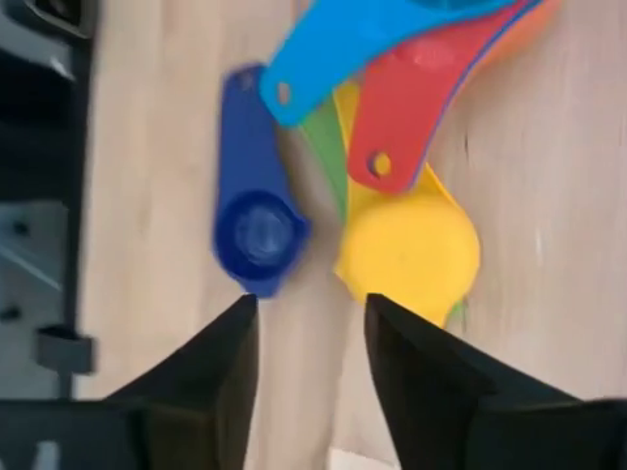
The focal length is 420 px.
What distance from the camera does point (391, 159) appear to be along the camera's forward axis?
180 millimetres

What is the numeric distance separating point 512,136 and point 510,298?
0.076m

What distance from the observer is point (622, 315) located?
19.7cm

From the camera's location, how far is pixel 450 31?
5.98 inches

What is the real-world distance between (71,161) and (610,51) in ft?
1.057

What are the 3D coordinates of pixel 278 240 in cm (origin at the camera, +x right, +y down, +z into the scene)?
(-2.0, 0.3, 23.5)

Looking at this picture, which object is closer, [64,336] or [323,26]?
[323,26]

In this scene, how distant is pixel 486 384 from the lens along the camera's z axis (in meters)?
0.065

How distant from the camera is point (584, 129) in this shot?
0.654 ft

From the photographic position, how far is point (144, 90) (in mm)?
273

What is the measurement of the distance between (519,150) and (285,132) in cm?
11.9

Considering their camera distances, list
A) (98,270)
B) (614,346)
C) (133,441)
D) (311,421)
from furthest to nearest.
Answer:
(98,270), (311,421), (614,346), (133,441)

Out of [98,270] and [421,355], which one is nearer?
[421,355]

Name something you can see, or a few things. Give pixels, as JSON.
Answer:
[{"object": "yellow cup", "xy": [408, 248]}]

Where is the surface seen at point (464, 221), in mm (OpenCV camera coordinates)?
(67, -6, 197)

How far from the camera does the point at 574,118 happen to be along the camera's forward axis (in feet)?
0.657

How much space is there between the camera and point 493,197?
0.211m

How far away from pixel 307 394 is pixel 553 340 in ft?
0.418
